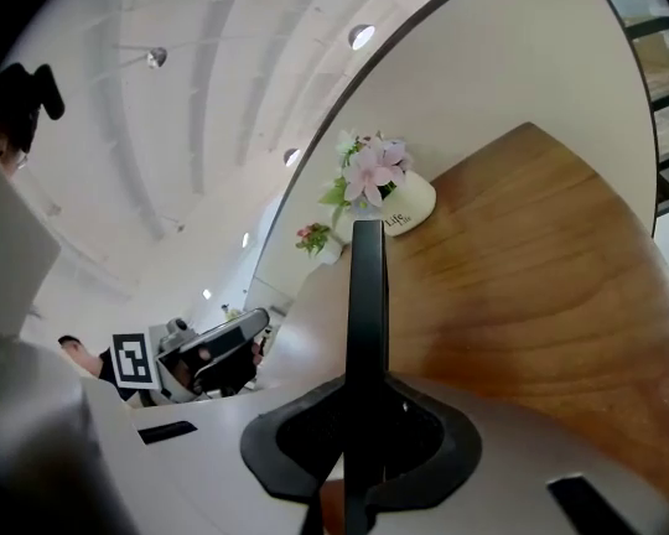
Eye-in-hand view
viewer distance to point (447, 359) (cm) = 13.1
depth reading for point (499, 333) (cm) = 10.4
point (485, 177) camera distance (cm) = 21.4
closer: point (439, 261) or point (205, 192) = point (439, 261)
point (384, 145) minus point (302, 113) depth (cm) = -414.6
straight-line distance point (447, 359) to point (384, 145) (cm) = 26.7
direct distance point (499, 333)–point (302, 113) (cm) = 610.7
